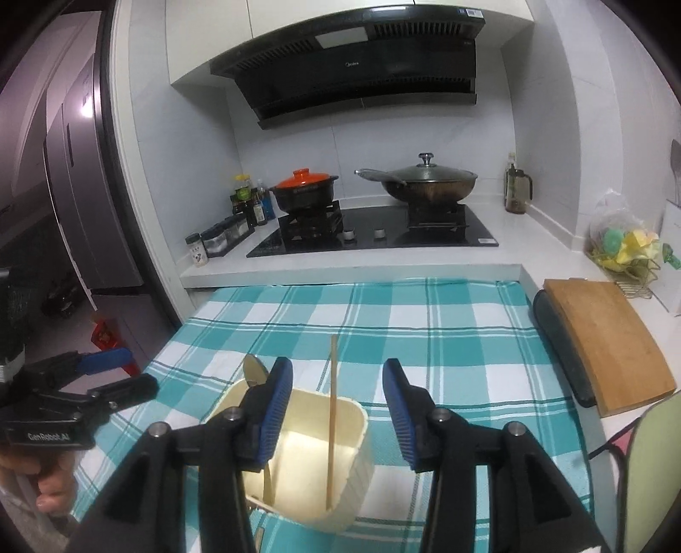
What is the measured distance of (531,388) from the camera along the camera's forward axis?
304mm

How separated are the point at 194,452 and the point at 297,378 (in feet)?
1.223

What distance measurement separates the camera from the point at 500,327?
0.427 metres

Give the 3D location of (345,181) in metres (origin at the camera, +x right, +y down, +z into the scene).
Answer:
(0.042, -0.488, 1.063)

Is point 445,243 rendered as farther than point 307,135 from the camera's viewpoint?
No

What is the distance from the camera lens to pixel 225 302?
689 millimetres

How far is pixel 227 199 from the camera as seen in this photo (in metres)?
1.027

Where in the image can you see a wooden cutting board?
[608,345]

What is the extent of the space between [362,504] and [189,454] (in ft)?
0.886

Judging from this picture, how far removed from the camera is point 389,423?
32.5 centimetres

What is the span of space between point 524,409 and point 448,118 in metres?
1.026

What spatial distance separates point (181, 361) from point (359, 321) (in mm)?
406

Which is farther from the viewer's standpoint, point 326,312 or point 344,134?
point 344,134

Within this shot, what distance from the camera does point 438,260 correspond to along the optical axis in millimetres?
574

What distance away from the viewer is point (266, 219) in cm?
113.8

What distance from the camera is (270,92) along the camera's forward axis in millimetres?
749

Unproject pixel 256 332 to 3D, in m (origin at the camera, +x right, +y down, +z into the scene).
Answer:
(-0.176, 0.084, 0.552)
